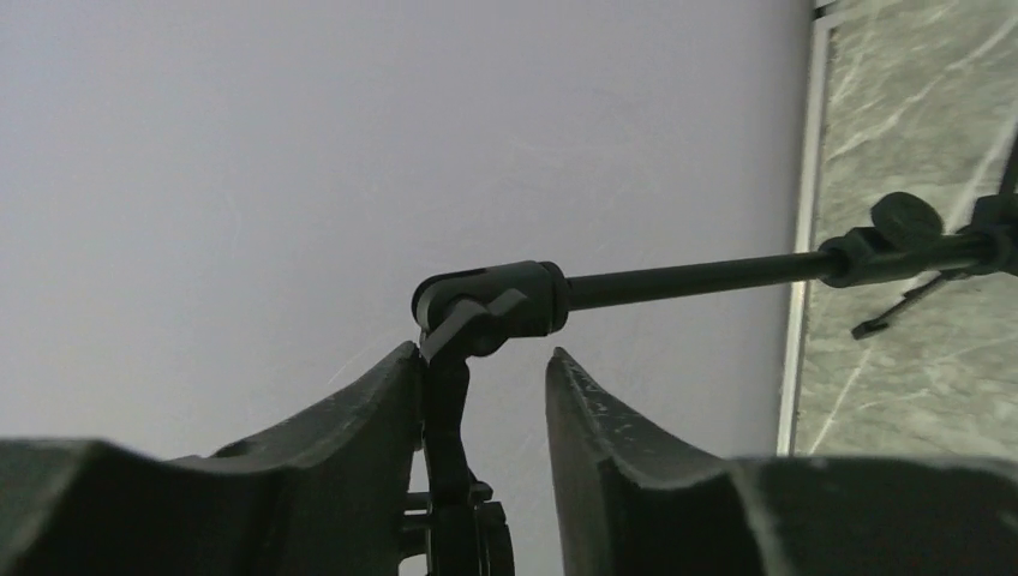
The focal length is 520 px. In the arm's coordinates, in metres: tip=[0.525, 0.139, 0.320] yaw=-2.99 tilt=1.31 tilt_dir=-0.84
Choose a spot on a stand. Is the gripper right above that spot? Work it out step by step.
Stand: pixel (696, 274)
Where the gripper would land: (996, 340)
Gap right in the picture ≈ 0.015 m, after correcting for the viewing angle (in raw pixels, the point is left of the landing spot)
Gap up in the picture ≈ 0.024 m
Picture right, in the arm's axes = (cos(yaw), sin(yaw)) = (cos(-2.99), sin(-2.99)) = (-0.989, -0.151)
Picture up, in the arm's axes = (-sin(yaw), cos(yaw)) = (0.151, -0.989)
Move = gap right × picture right + gap up × picture up = 0.015 × (-0.989, -0.151) + 0.024 × (0.151, -0.989) = (-0.011, -0.026) m
Target = tip + move = (0.525, 0.139) + (-0.011, -0.026) = (0.514, 0.113) m
Distance to move = √((-0.011)² + (-0.026)²) = 0.028 m
Lined up (within 0.02 m)? 0.028 ≥ 0.02, so no
